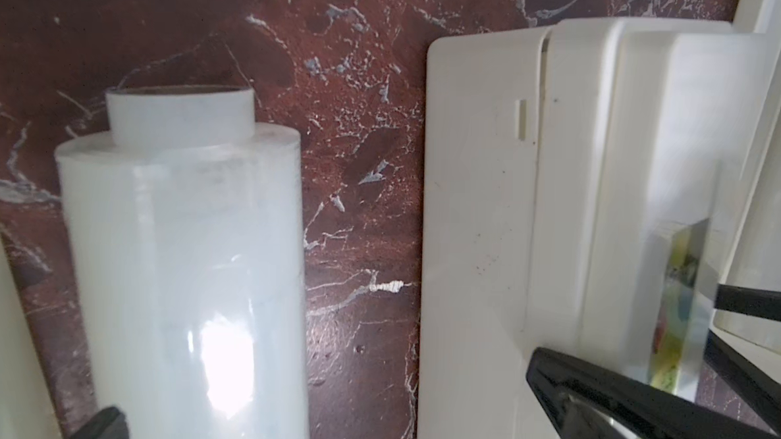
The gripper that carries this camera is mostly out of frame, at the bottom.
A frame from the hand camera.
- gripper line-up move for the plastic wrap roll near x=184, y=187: Left by 39 mm / up by 37 mm.
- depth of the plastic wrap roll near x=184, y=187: 108 mm.
